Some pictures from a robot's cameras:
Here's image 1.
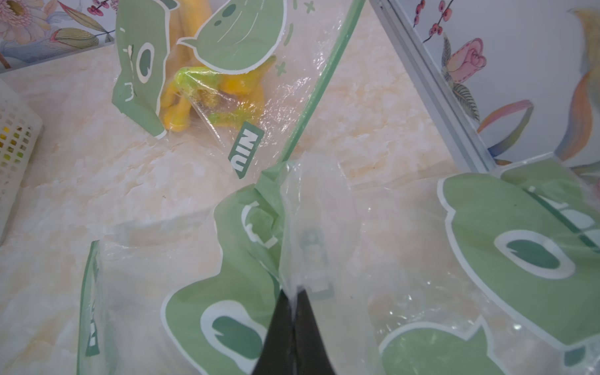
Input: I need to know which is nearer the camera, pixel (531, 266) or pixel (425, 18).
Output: Pixel (531, 266)
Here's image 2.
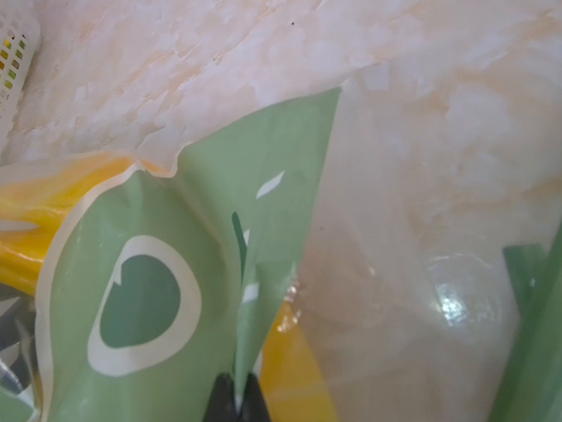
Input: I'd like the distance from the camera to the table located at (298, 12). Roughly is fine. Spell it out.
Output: Twenty-four centimetres
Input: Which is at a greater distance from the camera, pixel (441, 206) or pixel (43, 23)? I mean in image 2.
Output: Pixel (43, 23)
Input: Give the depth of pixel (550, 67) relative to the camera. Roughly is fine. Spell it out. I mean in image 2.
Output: Seventeen centimetres
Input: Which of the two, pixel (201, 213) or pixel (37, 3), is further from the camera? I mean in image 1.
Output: Pixel (37, 3)
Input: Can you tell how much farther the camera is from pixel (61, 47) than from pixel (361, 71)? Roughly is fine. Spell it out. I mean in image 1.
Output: Seven centimetres
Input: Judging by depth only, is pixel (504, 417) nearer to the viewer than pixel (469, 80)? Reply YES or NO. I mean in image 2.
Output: YES
